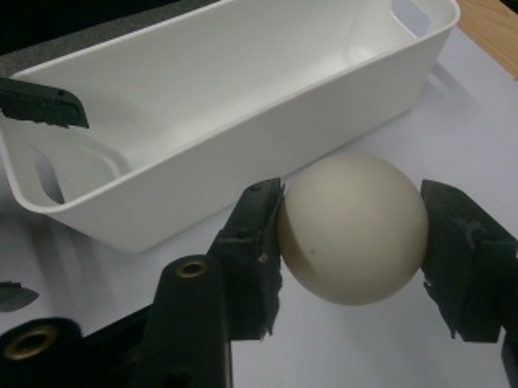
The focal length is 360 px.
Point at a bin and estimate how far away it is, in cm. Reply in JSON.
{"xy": [213, 98], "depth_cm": 29.4}
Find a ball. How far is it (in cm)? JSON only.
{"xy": [353, 228], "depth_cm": 8.3}
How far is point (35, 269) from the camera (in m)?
0.25
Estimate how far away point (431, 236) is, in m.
0.09
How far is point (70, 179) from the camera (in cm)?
22.9
